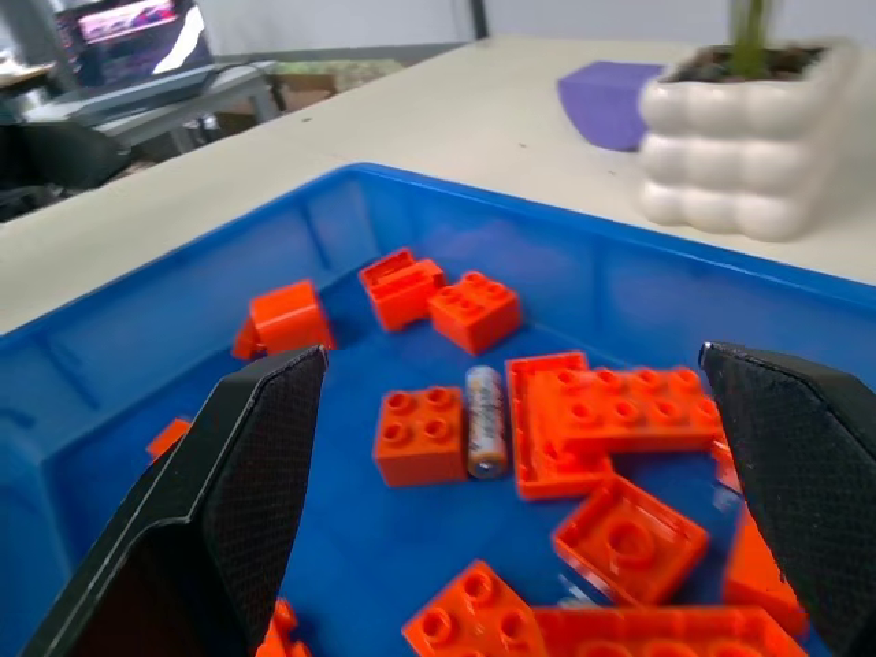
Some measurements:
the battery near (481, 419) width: 13 mm
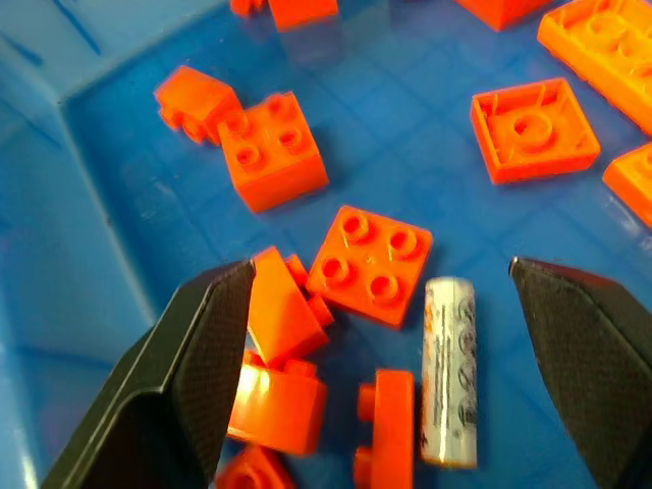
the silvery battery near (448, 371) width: 14 mm
